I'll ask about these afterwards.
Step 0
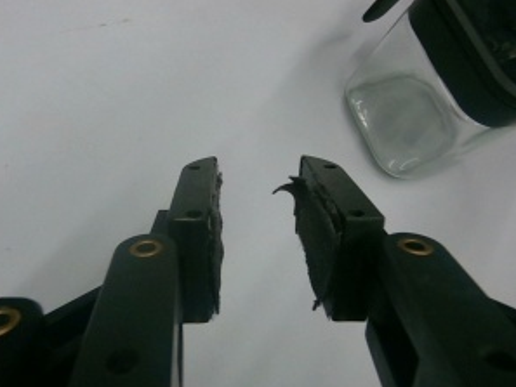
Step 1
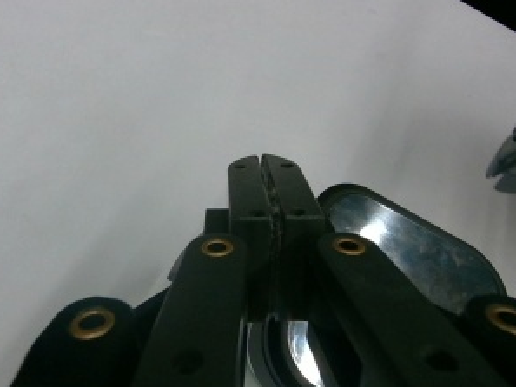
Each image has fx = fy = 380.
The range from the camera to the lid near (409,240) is 12.7 centimeters.
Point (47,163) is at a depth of 19.1 centimeters.
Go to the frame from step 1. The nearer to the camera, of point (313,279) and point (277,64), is point (313,279).
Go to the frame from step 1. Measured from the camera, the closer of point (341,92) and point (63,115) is point (63,115).
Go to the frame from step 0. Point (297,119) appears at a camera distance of 22.5 centimeters.
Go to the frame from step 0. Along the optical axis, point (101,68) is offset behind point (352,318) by 11.8 centimeters.
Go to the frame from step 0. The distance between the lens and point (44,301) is 15.7 centimeters.
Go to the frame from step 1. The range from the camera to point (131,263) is 18.2 centimeters.
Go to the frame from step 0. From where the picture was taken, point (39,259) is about 16.2 centimeters away.
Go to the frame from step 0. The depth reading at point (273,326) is 18.0 centimeters.
